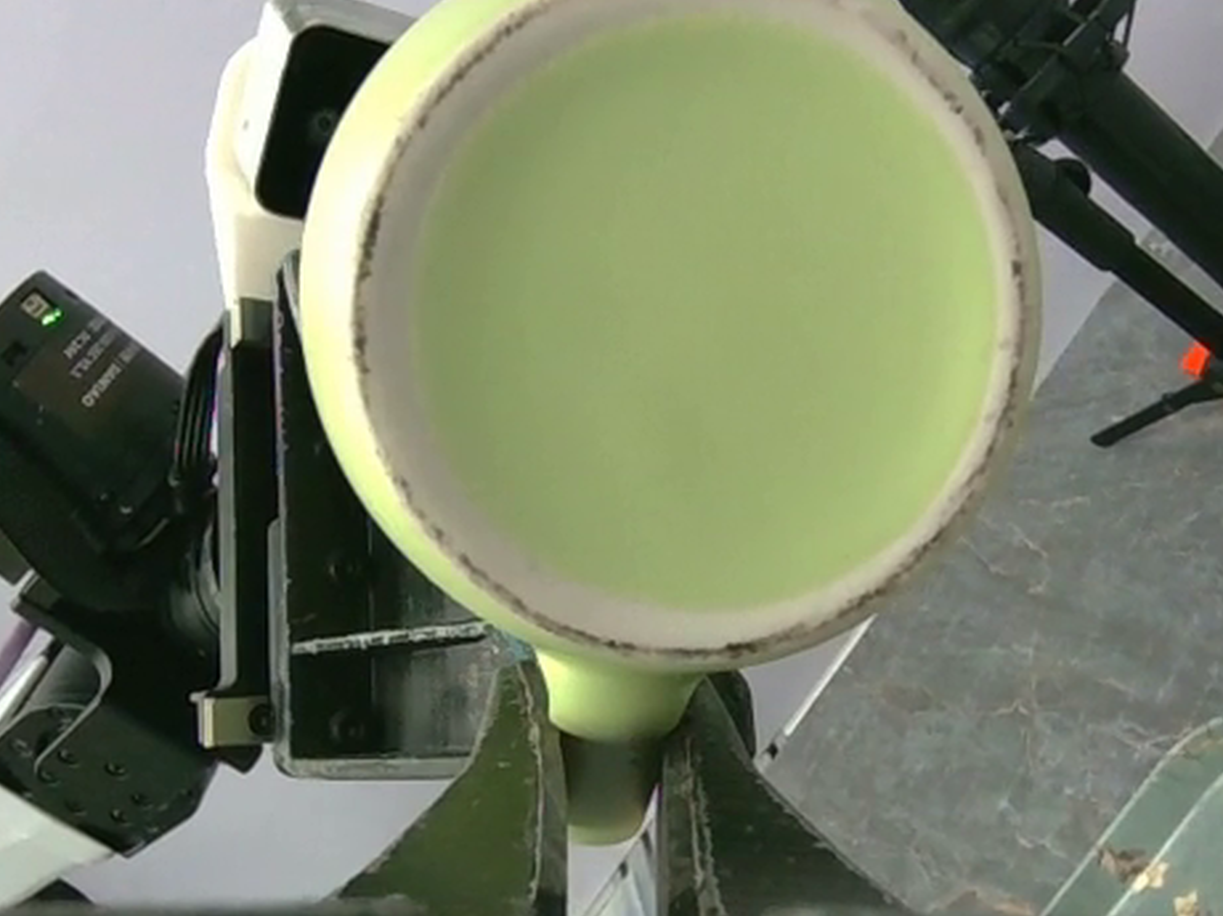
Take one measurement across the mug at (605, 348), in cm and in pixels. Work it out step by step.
Actual size ~ 5.6 cm
Endpoints: (390, 538), (942, 53)
Size in the image = sqrt((942 - 390)**2 + (538 - 53)**2) = 735 px
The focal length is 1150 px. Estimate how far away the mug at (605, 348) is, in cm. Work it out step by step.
Distance from the camera = focal length * actual size / size in the image = 1150 * 5.6 / 735 = 8.8 cm
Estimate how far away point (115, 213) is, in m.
0.648
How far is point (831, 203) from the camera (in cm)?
8.7
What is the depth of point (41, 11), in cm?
60.9
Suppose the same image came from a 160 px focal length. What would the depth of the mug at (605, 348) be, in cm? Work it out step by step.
Distance from the camera = focal length * actual size / size in the image = 160 * 5.6 / 735 = 1.2 cm
